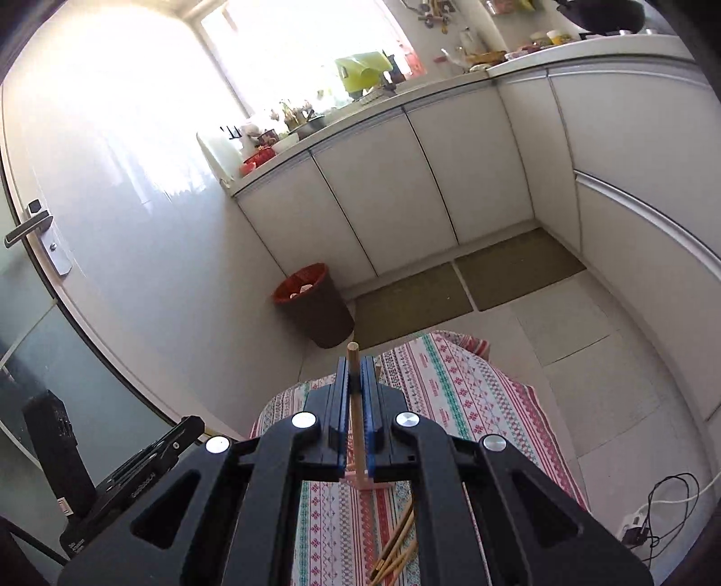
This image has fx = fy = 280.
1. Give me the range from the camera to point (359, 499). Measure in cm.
37.9 cm
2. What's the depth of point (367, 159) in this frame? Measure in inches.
38.8 in
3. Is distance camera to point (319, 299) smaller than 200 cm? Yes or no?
yes
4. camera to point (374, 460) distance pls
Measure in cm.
6.5 cm
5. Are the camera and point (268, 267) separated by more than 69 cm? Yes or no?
yes
